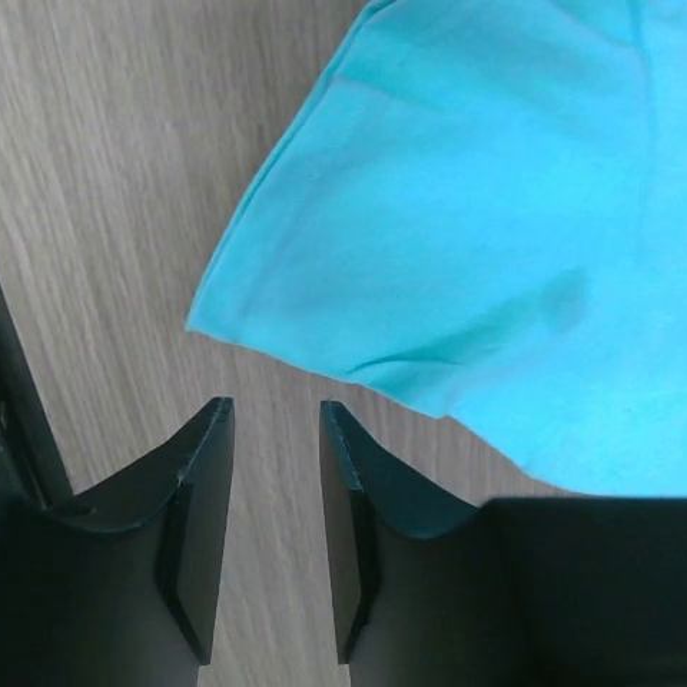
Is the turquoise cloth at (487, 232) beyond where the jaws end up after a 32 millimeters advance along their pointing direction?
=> Yes
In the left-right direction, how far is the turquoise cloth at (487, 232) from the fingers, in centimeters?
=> For the turquoise cloth at (487, 232): 7.6 centimeters right.
